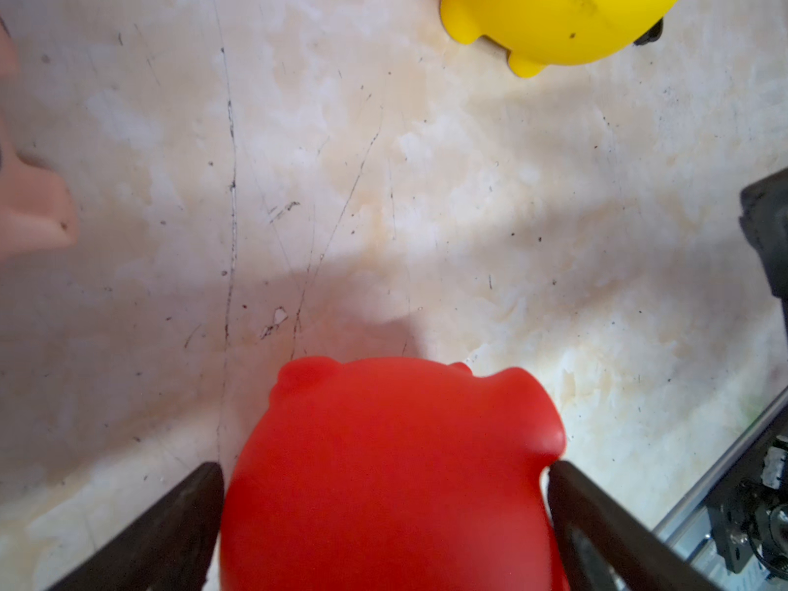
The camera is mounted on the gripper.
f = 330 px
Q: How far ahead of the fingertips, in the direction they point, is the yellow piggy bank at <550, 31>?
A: 5.2 inches
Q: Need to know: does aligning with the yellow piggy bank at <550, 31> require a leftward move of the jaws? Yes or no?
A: no
